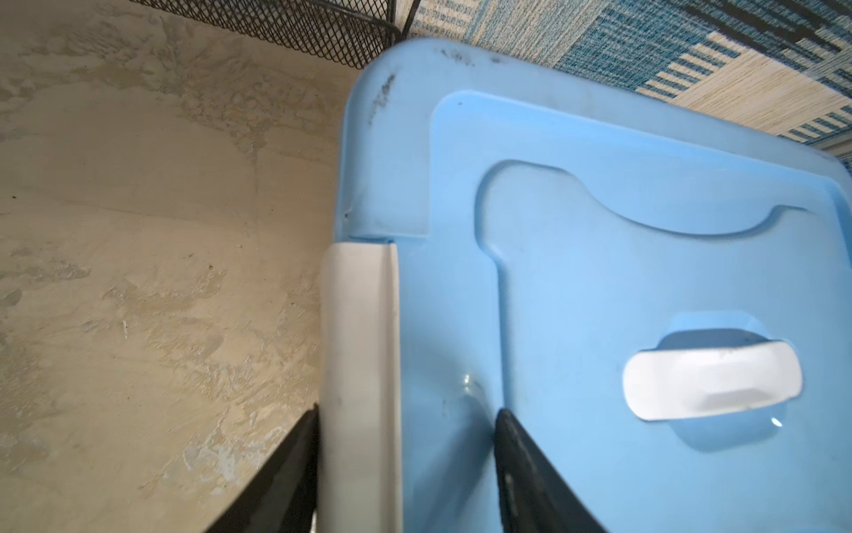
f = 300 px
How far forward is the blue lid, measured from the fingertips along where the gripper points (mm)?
55
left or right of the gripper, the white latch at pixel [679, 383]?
right
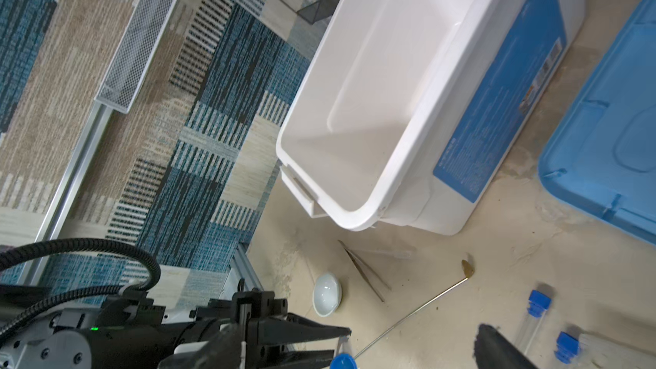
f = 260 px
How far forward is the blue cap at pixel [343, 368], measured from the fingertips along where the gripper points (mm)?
33
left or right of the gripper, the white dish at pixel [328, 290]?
left
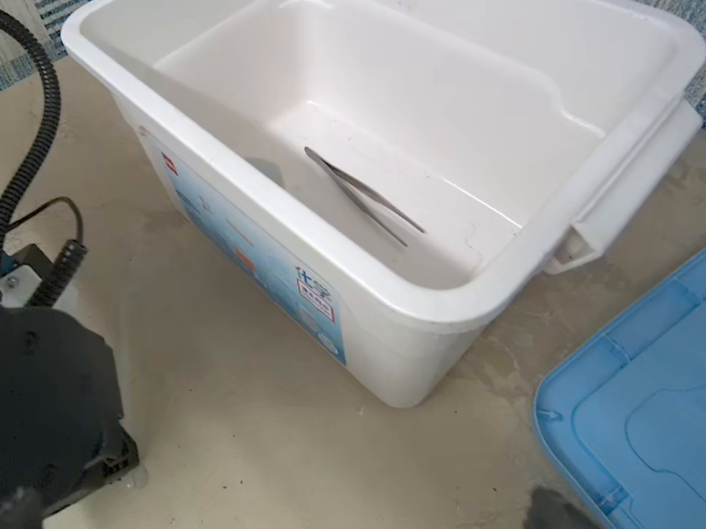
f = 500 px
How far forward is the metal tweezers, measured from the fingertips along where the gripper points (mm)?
374
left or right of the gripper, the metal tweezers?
right
